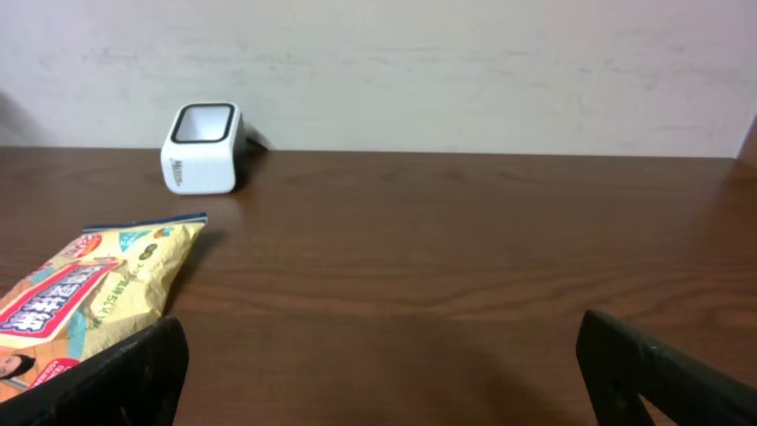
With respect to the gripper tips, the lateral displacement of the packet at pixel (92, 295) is 22 cm left.
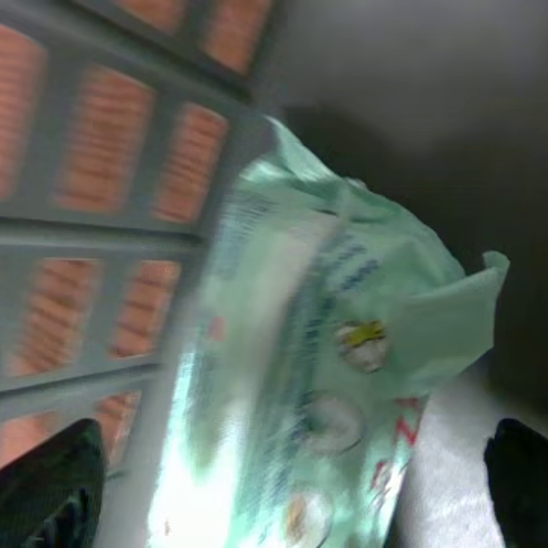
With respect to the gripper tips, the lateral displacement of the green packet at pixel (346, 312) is 1 cm right.
